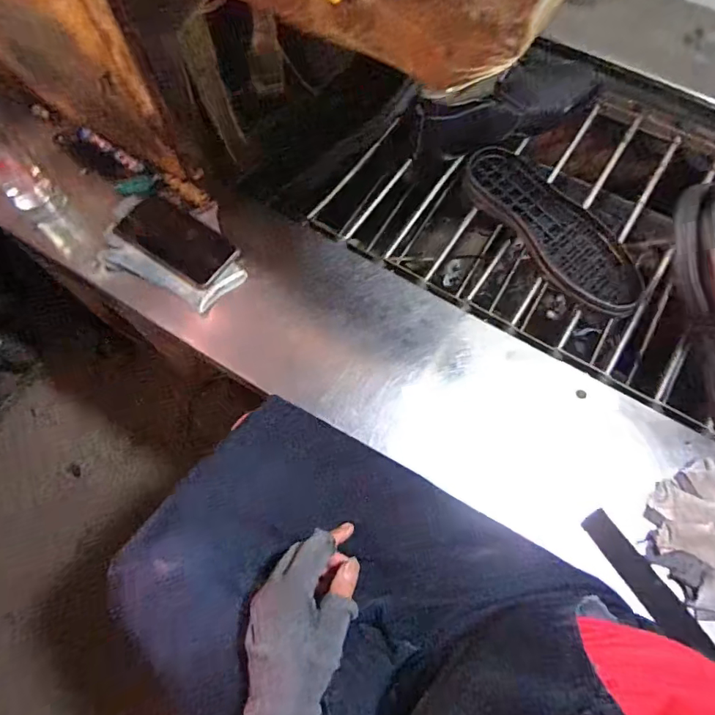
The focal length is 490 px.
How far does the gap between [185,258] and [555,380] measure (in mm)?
488

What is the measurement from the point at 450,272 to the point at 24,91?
3.203 ft

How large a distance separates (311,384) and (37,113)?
593mm

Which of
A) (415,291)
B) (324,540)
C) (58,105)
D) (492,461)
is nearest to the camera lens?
(324,540)

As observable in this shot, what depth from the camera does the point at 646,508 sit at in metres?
0.523

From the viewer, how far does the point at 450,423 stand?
572 mm

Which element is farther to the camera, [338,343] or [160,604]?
[338,343]

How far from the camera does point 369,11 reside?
1.038ft

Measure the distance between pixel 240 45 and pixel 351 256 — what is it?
29.4 centimetres

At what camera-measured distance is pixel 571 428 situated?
1.856 feet

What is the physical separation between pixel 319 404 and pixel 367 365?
0.244 feet

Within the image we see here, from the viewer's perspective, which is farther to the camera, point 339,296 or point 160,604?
point 339,296

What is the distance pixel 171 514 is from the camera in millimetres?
506

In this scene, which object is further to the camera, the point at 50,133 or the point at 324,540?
the point at 50,133

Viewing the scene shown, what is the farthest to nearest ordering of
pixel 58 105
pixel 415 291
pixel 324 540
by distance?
pixel 58 105
pixel 415 291
pixel 324 540

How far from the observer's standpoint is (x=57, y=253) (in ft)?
2.202

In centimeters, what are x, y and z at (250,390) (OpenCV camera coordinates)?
(-12.5, 3.8, 57.5)

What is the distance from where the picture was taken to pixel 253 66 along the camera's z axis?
2.080ft

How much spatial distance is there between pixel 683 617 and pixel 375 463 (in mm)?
335

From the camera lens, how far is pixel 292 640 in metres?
0.411

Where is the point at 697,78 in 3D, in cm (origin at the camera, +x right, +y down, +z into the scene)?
(54.1, -44.4, 77.9)

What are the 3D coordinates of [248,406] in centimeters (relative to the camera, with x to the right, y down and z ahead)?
(-12.6, 5.7, 56.6)

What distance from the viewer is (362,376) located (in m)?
0.586
